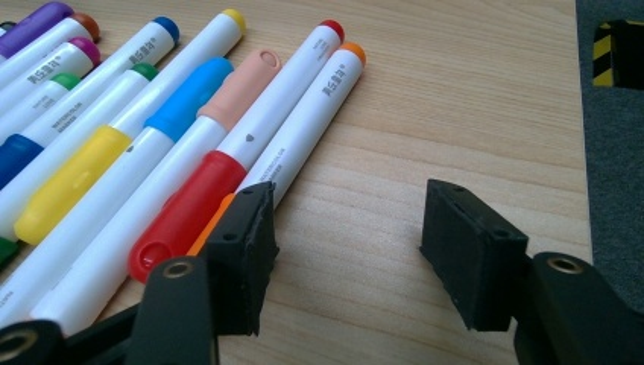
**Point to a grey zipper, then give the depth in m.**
I don't see any grey zipper in this image.

**Depth check: which is nearer the camera, the point at [637, 172] or the point at [421, 195]?**
the point at [421, 195]

